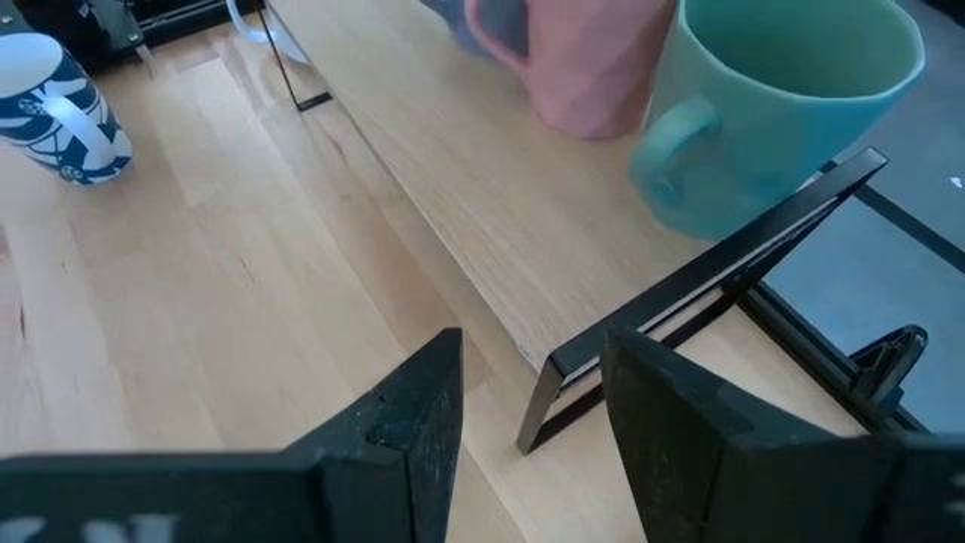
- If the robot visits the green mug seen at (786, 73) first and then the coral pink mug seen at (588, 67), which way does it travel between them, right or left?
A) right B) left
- B) left
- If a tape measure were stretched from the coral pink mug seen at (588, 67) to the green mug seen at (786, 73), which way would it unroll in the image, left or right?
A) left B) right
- B) right
